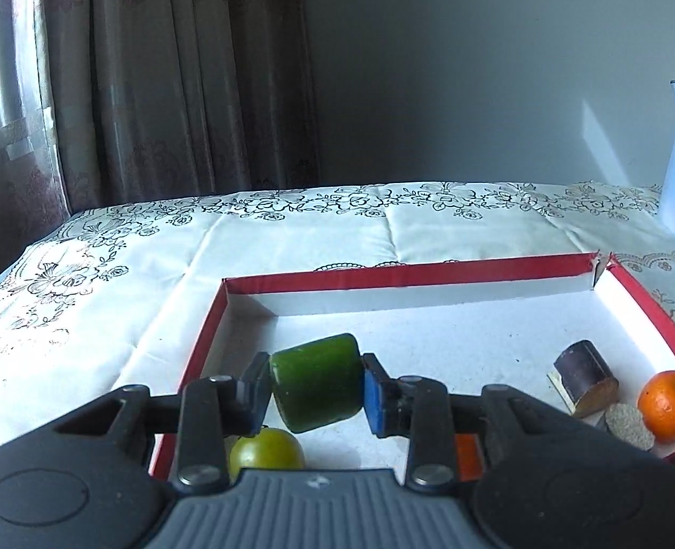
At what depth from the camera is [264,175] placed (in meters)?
1.112

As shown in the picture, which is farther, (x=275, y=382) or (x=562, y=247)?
(x=562, y=247)

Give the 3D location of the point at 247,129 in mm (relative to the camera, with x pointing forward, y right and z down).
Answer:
(1022, -244, -396)

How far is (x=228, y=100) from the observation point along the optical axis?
0.829 m

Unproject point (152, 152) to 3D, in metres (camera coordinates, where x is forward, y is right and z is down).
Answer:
(0.681, -0.355, -0.234)

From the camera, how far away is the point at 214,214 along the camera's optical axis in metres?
0.480

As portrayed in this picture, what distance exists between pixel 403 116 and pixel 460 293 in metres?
0.936

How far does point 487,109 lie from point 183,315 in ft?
3.247

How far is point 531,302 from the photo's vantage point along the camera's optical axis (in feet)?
0.957

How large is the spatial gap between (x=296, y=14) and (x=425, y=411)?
1.271 m

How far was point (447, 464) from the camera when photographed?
6.5cm

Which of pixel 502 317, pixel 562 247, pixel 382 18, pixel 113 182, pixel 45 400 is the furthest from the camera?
pixel 382 18

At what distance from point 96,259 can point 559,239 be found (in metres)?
0.526

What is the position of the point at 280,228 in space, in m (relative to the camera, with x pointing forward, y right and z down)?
(0.435, -0.063, -0.051)

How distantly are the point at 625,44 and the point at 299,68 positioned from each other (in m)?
0.967

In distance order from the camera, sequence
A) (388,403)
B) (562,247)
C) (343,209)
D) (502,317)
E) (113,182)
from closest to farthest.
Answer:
(388,403)
(502,317)
(562,247)
(343,209)
(113,182)

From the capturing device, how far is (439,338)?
0.265m

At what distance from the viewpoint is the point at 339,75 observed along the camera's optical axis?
3.646 ft

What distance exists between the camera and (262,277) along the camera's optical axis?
287 millimetres

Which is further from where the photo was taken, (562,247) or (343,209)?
(343,209)

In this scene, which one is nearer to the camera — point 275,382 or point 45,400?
point 275,382

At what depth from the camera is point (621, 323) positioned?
0.257 meters

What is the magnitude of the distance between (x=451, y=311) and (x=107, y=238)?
405 millimetres
